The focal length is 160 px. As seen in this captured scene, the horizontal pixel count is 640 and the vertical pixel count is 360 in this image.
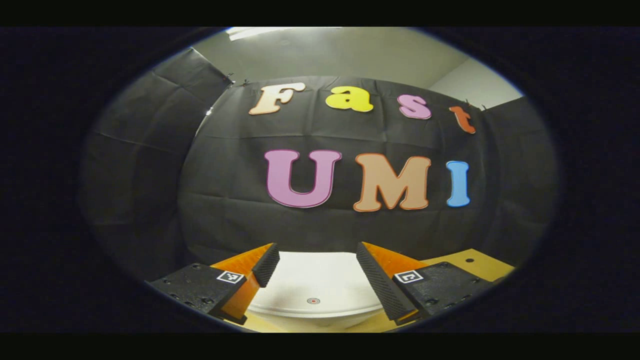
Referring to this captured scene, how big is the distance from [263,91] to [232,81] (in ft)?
1.10

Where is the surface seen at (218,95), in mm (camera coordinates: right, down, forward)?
(-625, -602, 687)

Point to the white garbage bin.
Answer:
(320, 287)

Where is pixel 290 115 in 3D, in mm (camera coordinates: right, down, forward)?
(-137, -351, 675)

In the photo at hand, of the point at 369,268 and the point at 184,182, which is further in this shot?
the point at 184,182

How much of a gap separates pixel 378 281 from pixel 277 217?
1.929 ft

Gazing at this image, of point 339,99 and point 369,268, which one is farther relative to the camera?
point 339,99

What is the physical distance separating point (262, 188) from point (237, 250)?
1.195ft

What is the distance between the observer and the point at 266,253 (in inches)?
4.62

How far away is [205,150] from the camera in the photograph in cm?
62.6

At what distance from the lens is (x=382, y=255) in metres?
0.11

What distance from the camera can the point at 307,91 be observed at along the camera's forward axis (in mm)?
728

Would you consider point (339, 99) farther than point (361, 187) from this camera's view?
Yes

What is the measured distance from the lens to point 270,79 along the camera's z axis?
0.80m

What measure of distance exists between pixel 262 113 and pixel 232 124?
0.17 metres

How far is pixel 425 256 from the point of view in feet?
1.86

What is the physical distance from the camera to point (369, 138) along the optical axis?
2.033 ft

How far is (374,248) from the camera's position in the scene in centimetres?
12.6
